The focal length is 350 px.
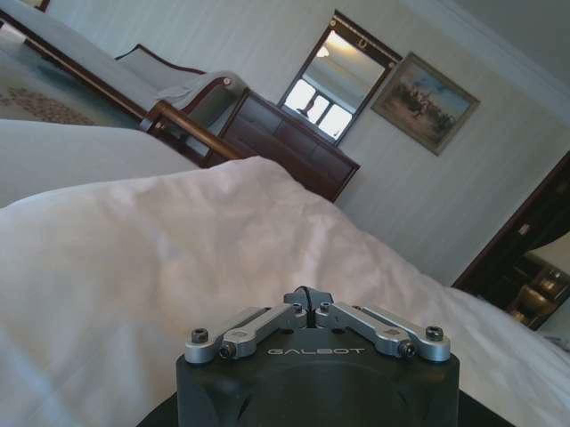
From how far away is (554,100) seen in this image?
3212mm

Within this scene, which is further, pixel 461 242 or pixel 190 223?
pixel 461 242

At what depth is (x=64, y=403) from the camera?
167 millimetres

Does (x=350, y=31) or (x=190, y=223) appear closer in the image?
(x=190, y=223)

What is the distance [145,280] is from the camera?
26.9 cm

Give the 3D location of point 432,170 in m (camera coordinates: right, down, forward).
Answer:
(1.410, -0.467, 3.403)

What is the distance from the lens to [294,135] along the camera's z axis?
294.3 cm

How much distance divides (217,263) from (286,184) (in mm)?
918

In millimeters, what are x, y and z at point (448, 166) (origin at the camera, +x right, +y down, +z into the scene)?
(1560, -500, 3387)

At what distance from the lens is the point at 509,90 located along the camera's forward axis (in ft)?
10.543

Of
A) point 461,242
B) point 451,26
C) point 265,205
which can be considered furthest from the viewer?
point 461,242

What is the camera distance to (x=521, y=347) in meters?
1.146

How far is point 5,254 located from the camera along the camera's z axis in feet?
0.611

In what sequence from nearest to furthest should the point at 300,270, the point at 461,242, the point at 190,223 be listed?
1. the point at 190,223
2. the point at 300,270
3. the point at 461,242

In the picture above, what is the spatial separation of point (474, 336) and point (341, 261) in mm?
530

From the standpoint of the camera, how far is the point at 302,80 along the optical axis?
3.276 metres

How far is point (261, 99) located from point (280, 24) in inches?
34.27

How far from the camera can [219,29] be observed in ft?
10.674

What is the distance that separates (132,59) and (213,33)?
0.788 m

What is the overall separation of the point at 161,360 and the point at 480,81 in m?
3.772

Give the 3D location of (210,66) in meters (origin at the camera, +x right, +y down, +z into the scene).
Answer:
(-0.726, -1.448, 3.325)

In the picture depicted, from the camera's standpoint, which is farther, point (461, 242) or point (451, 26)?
point (461, 242)

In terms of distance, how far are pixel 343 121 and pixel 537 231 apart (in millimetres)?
2098
